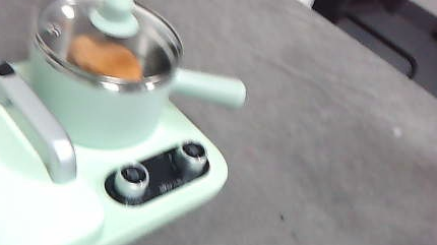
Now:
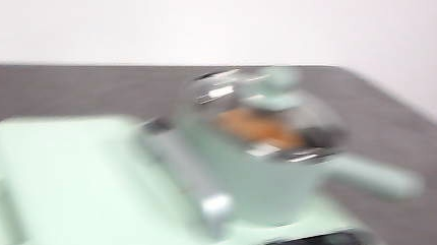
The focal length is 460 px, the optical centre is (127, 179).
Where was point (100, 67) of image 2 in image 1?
out of view
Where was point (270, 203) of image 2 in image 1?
[123, 129]
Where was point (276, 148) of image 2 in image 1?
[119, 80]
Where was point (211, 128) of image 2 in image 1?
[56, 67]
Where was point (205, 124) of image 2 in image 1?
[50, 63]
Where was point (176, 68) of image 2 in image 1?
out of view
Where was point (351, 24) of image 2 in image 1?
out of view
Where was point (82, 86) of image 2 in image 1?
out of view
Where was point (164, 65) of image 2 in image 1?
out of view
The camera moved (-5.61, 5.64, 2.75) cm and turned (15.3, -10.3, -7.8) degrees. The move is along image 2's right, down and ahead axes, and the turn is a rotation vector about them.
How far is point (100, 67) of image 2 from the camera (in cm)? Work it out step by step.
Same point in image 1: out of view, so can't triangulate
Depth ≈ 81.1 cm
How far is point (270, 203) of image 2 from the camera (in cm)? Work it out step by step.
Same point in image 1: (123, 129)
Lens distortion: small
Corrected for the turn = (123, 129) rotated by (-15.3, 10.3, 7.8) degrees = (205, 258)
Disparity in x = 205 − 270 = -65 px
Pixels from centre = 205 − 127 = 78 px
Depth = (focal length × move right − pixels from centre × move ahead) / disparity = (460 × (-5.61) − 78 × 2.75) / (-65) = (-2580.6 − 214.5) / (-65) = -2795.1 / (-65) = 43.0 cm
